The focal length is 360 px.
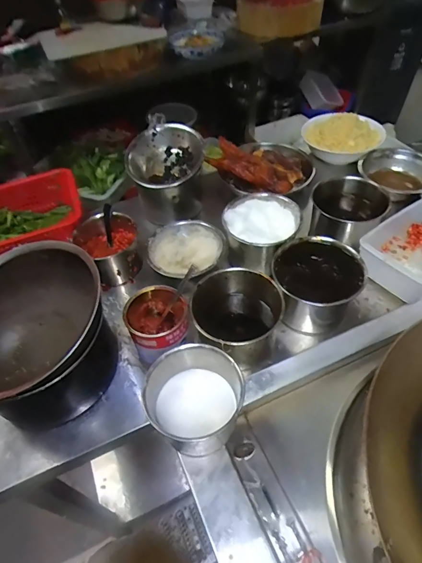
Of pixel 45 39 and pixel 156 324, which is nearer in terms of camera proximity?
pixel 156 324

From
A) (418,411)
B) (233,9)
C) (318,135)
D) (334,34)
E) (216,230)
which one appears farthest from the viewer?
(334,34)

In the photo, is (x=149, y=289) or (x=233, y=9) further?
(x=233, y=9)

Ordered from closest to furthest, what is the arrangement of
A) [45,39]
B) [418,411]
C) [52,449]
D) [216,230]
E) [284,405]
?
[418,411]
[52,449]
[284,405]
[216,230]
[45,39]

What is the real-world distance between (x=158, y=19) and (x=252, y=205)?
979mm

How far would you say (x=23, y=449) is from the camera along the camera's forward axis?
55.2 centimetres

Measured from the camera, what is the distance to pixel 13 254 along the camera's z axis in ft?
1.863

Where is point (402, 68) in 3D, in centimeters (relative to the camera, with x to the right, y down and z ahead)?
(99.1, -110.2, 188.4)

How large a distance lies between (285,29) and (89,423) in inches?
63.33

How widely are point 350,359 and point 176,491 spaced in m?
0.679

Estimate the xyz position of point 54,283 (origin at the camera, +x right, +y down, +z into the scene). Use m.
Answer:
(-0.257, 0.003, 0.599)

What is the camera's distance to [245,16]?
4.873 ft

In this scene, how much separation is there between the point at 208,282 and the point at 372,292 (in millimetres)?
323

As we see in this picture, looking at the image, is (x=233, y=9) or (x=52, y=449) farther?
(x=233, y=9)

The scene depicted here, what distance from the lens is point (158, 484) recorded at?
1.012 meters

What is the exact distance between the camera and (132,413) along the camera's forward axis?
583mm

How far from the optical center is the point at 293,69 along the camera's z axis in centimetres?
190.1

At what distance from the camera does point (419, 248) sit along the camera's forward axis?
75.7 centimetres

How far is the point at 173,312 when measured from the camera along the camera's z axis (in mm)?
590

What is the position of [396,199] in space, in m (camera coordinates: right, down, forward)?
(0.447, -0.197, 0.879)

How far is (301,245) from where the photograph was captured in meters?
0.671

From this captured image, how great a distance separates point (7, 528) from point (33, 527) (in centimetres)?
7.9

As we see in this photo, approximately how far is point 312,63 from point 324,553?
2067 millimetres
